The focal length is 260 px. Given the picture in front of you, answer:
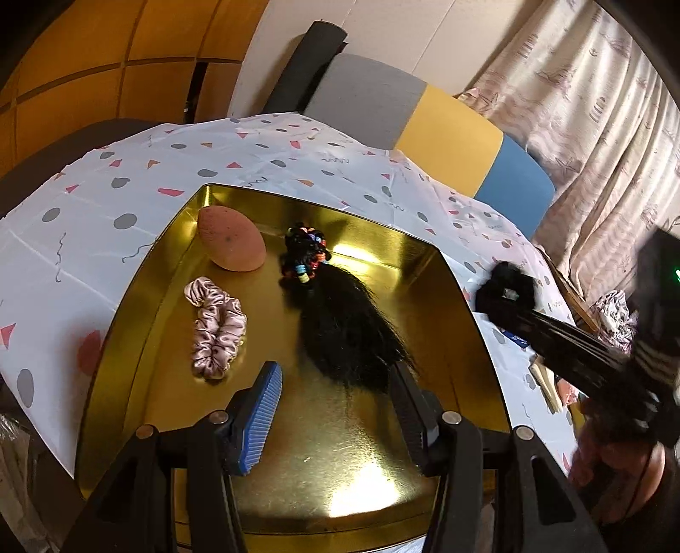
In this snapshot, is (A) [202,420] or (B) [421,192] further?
(B) [421,192]

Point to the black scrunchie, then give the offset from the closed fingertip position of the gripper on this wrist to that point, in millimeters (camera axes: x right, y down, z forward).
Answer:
[508,289], offset (122, -40, 24)

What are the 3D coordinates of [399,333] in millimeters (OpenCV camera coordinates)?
(64, 36, 250)

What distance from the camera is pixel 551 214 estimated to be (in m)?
0.961

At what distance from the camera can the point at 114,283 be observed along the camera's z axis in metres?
0.164

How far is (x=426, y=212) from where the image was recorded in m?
0.577

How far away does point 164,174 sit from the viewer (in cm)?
28.3

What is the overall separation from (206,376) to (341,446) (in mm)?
103

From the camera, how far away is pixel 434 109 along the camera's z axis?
746mm

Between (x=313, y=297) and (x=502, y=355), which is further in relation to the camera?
(x=502, y=355)

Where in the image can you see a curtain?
(595, 127)

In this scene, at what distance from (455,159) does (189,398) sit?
42.01 inches

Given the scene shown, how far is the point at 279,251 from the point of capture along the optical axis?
10.20 inches

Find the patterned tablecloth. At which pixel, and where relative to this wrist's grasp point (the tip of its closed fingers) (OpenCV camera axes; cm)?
(127, 187), offset (-27.1, -17.8, 11.0)

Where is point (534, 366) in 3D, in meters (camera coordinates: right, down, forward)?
(0.332, 0.114, 0.328)

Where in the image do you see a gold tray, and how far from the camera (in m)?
(140,323), 0.139 m

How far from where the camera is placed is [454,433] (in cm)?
6.6

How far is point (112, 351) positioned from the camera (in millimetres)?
100

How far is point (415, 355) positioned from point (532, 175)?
44.55 inches

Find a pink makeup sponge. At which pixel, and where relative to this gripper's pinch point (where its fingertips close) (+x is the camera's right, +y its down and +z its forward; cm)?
[231, 244], offset (-8.1, -7.6, 6.3)

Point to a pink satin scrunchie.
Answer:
[216, 327]

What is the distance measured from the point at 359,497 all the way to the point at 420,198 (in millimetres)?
627

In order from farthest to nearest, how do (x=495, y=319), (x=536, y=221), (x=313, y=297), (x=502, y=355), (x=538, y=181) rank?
1. (x=536, y=221)
2. (x=538, y=181)
3. (x=502, y=355)
4. (x=313, y=297)
5. (x=495, y=319)
